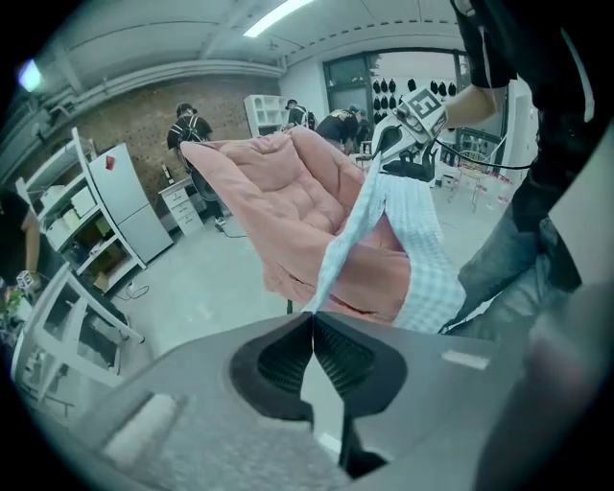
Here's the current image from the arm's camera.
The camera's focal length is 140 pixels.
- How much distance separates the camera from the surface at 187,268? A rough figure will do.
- 118 centimetres
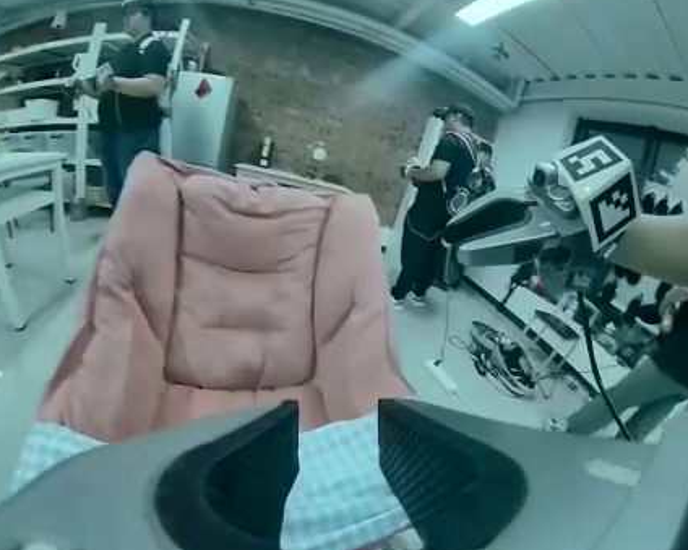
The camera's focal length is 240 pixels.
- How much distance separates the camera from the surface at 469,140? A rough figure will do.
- 145 centimetres
